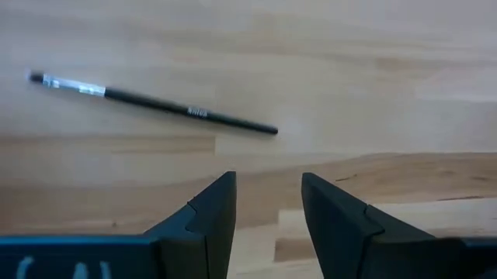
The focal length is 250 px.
how far left or right do the fingers have to go to be in line with the thin dark silver-ferruled brush
Options: left 6.9 cm | right 6.9 cm
left 6.9 cm

fingertips to the thin dark silver-ferruled brush, forward component along the approach axis only?
Options: 2.7 cm | 5.2 cm
5.2 cm

